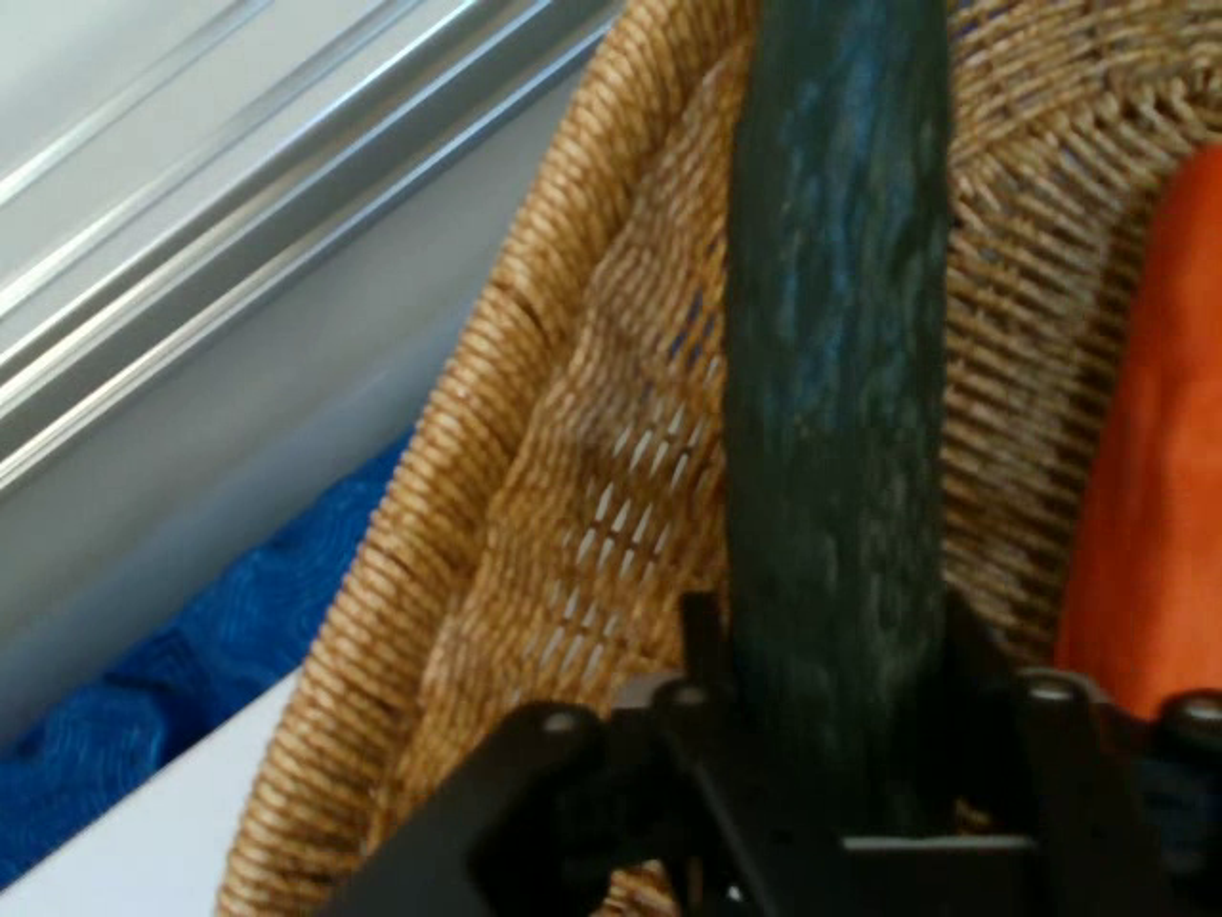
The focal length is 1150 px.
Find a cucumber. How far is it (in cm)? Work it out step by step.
Pixel: (839, 342)
Opposite edges: (724, 412), (942, 416)
Apparent span = sqrt((942 - 724)^2 + (416 - 412)^2) = 218 px
Actual span: about 2.7 cm
Depth = focal length * actual span / apparent span = 1150 * 2.7 / 218 = 14.2 cm
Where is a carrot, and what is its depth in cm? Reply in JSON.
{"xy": [1156, 478], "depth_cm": 21.3}
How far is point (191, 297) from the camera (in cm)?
34.7
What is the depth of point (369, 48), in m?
0.32
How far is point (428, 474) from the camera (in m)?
0.19
